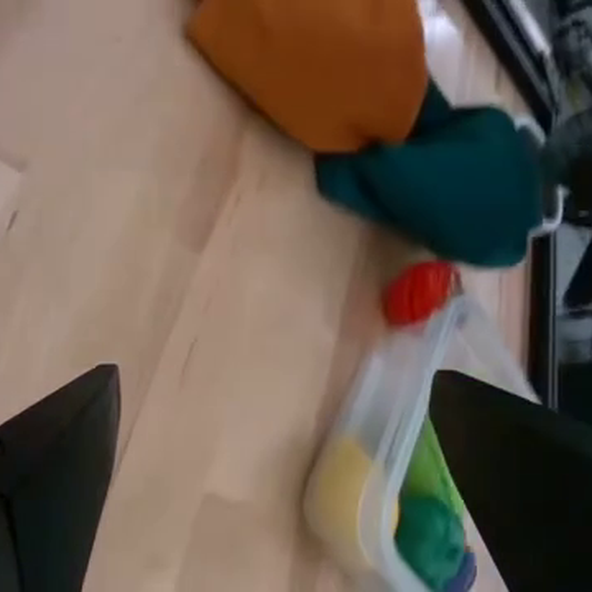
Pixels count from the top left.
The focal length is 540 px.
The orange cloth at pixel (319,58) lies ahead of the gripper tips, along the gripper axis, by 227 mm.
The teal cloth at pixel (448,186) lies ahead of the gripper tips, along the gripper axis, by 265 mm.
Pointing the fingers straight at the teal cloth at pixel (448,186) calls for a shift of 137 mm right and 3 mm up.
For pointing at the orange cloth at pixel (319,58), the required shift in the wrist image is up.
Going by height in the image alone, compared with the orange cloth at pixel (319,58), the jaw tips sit lower.
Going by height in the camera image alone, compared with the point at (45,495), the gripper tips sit higher.
